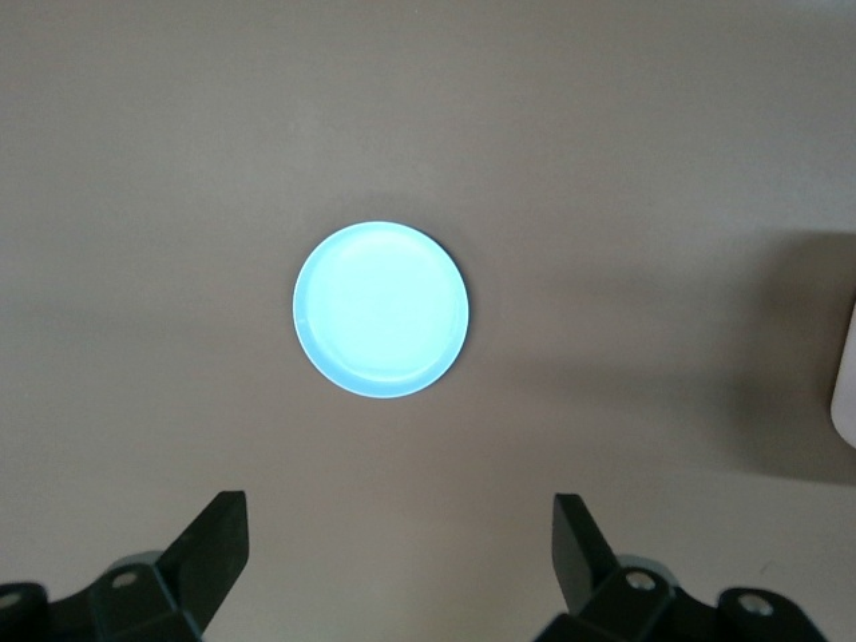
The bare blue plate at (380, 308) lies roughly 40 cm from the fingertips.
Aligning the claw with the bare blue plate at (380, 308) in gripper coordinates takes 5 cm left and 5 cm up.
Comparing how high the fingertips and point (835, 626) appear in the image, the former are higher.
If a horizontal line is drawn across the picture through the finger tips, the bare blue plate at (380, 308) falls above it.
